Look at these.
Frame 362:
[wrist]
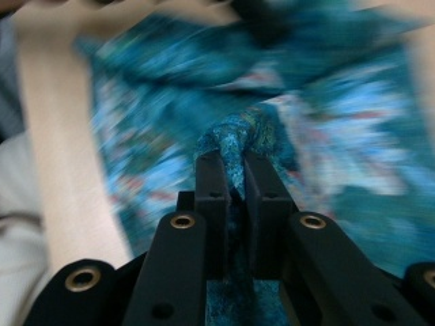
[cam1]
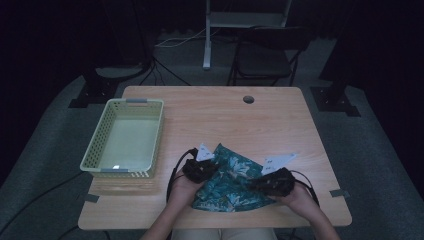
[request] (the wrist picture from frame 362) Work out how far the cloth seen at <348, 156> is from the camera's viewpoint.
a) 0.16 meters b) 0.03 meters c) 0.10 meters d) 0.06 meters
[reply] a
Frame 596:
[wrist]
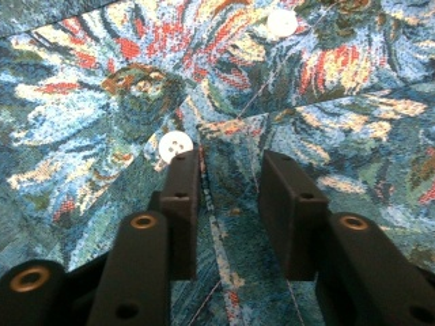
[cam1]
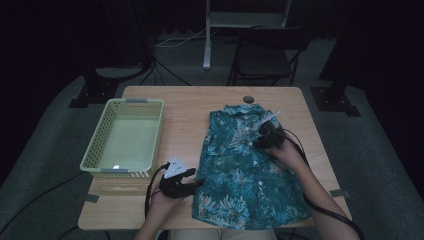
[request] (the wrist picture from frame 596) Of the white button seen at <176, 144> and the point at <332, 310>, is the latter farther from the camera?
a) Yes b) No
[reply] b
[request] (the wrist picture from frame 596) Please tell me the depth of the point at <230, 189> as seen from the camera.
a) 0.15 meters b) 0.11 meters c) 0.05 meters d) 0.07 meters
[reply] b
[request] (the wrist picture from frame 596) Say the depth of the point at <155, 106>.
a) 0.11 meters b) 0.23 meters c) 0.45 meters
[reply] a
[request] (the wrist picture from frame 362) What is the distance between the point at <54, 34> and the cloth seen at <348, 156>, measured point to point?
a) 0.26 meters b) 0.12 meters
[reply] a
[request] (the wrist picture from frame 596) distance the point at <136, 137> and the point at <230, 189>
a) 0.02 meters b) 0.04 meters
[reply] b
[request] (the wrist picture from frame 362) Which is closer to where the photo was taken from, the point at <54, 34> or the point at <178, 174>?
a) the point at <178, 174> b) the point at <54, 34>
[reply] a
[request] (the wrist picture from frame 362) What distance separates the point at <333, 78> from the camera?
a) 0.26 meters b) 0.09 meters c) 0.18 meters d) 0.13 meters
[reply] c
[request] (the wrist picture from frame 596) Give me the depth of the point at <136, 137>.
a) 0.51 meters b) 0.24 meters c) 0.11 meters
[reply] c
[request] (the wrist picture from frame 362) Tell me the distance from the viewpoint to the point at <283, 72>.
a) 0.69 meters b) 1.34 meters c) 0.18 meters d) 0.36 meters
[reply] c
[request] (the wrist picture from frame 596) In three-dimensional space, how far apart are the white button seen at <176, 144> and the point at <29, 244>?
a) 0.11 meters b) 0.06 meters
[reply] b
